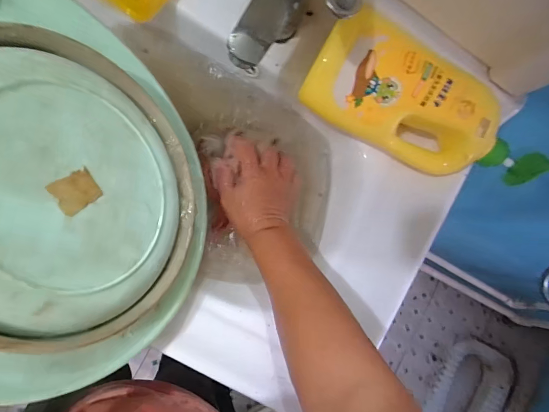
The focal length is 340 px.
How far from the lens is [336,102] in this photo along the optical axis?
40.0cm

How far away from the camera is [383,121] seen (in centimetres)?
40.9

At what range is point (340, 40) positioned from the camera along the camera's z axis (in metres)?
0.384

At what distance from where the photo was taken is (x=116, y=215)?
28.7cm

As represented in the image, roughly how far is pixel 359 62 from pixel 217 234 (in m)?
0.260

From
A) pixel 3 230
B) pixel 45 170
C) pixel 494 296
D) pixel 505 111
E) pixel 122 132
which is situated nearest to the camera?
pixel 3 230

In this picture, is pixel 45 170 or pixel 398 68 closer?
pixel 45 170

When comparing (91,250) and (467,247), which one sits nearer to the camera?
(91,250)

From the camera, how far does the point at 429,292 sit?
1.368m

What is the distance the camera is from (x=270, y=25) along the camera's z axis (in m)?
0.310

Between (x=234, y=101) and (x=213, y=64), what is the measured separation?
2.34 inches

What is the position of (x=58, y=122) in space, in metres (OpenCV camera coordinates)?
(-0.171, -0.066, 0.259)

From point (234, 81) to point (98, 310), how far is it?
1.128 feet

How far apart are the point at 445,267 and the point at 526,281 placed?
337 mm

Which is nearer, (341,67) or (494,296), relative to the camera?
(341,67)

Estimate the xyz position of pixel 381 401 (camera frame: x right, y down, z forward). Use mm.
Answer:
(77, 144, 255)

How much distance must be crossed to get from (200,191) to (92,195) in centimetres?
14.2

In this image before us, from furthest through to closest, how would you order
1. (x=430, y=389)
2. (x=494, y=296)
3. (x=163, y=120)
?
(x=430, y=389) → (x=494, y=296) → (x=163, y=120)

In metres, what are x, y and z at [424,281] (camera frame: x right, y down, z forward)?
(0.561, 0.290, 1.369)

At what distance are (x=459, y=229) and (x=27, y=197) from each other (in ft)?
4.554

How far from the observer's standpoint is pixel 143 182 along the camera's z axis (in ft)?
1.036

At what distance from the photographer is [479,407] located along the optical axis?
4.830 ft

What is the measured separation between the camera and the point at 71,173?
0.859ft
